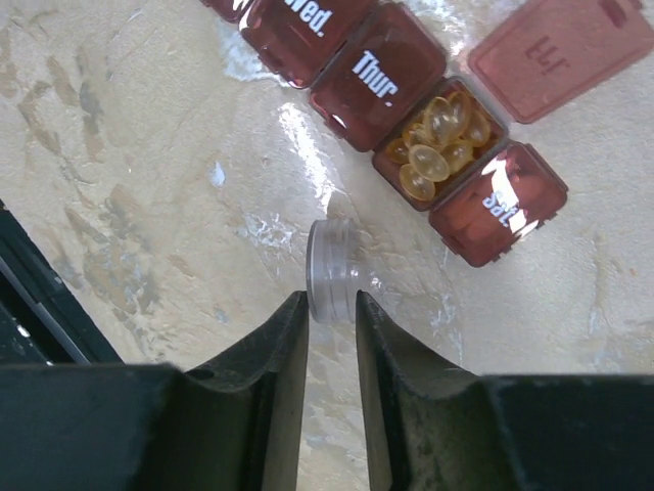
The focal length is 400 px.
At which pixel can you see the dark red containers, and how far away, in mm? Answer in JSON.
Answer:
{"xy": [384, 65], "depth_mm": 120}

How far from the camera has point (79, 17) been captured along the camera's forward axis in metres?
0.15

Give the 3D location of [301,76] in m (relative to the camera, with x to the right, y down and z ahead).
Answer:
(-0.011, -0.056, 0.127)

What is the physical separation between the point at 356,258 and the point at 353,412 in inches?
3.43

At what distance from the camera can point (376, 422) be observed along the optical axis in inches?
3.45

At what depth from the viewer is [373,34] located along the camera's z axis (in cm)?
11.7

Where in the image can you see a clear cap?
[332,256]

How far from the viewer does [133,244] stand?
18.8 centimetres

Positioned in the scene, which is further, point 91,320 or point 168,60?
point 91,320

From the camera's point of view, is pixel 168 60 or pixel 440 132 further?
pixel 168 60

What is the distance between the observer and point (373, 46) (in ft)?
0.39

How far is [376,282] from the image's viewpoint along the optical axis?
17.5cm

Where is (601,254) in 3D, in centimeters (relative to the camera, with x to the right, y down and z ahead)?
(10.3, 0.1, 15.5)

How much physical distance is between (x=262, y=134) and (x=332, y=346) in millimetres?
101

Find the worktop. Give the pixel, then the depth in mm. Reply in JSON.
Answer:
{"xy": [153, 153], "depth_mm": 169}

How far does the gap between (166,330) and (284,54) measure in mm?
148

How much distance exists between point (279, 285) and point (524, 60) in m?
0.13

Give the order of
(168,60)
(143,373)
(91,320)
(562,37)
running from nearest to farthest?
(143,373) < (562,37) < (168,60) < (91,320)

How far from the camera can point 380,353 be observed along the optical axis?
87mm

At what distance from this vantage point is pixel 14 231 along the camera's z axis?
19.9 centimetres
